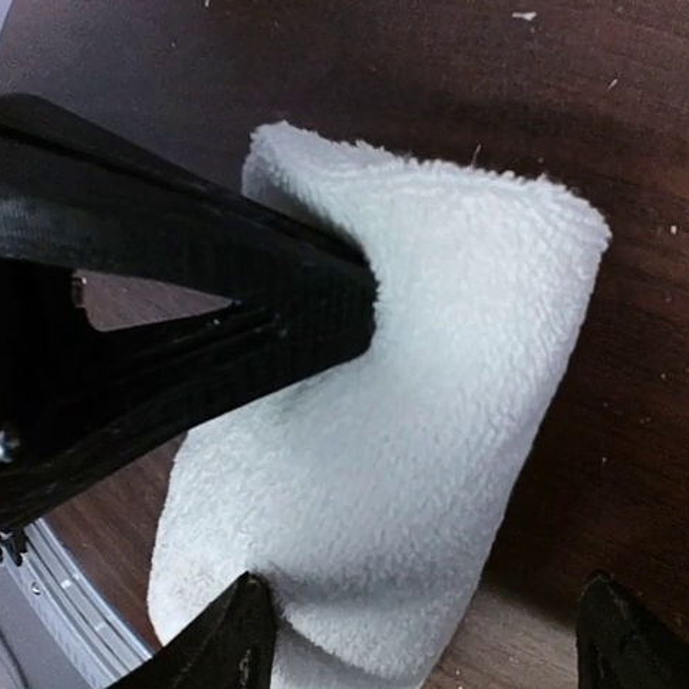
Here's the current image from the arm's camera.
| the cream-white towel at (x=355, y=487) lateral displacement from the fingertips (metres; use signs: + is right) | -0.012 |
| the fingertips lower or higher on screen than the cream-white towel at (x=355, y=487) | lower |
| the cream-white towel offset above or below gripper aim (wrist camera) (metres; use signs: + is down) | -0.030 |
